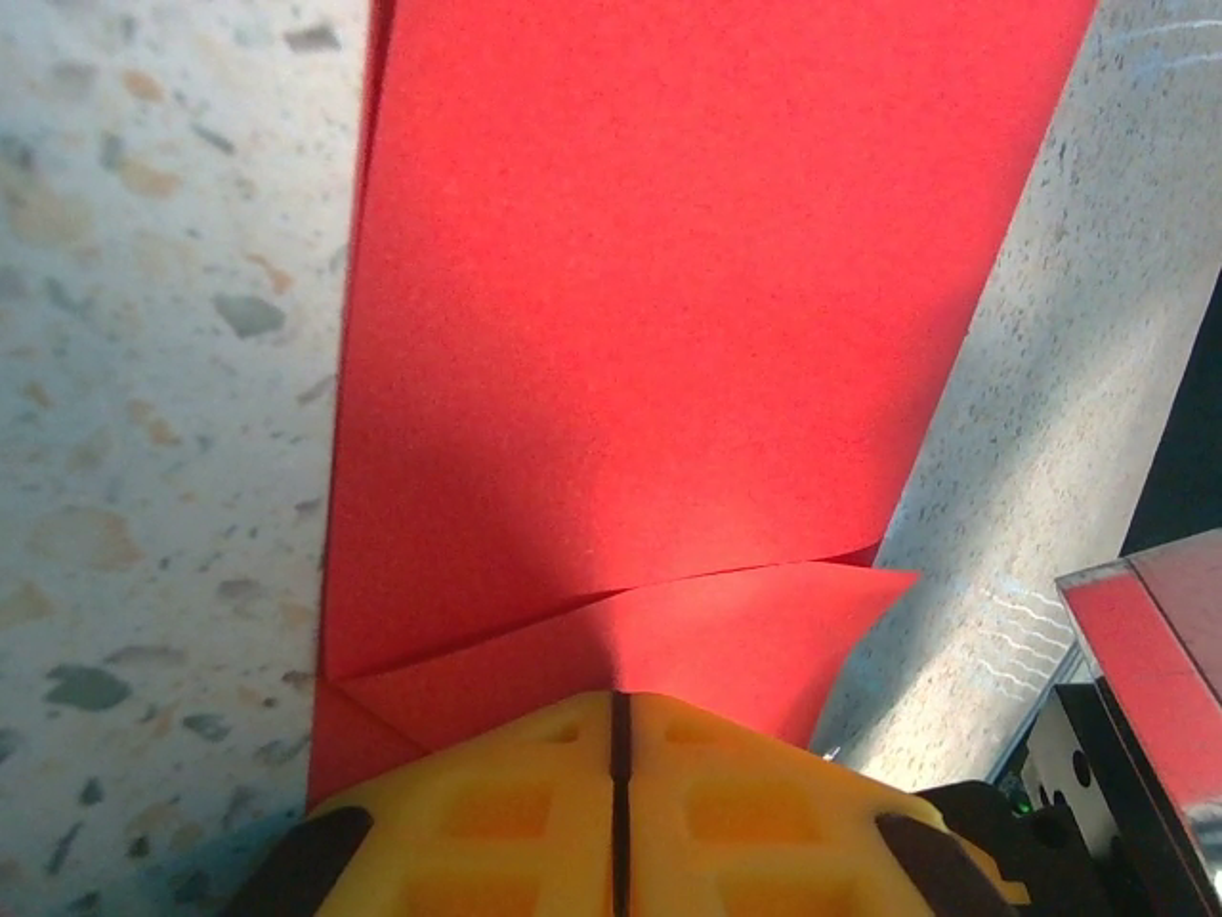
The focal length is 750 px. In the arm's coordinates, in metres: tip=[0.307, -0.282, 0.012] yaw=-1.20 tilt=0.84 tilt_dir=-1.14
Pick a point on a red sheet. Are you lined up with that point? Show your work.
Red sheet: at (676, 243)
Going straight down, the gripper lands at: (603, 718)
Offset right in the image: about 0.011 m
Offset up in the image: about 0.058 m
Image right, in the arm's axes = (cos(yaw), sin(yaw)) = (cos(-1.20), sin(-1.20)) = (0.362, -0.932)
Image up, in the arm's axes = (-sin(yaw), cos(yaw)) = (0.932, 0.362)
Move = offset right * image right + offset up * image up = 0.011 * (0.362, -0.932) + 0.058 * (0.932, 0.362) = (0.058, 0.011) m
Target = tip + move = (0.307, -0.282) + (0.058, 0.011) = (0.365, -0.271) m
Length of the move = sqrt(0.058^2 + 0.011^2) = 0.059 m
Lined up (within 0.02 m)? 0.059 >= 0.02, so no
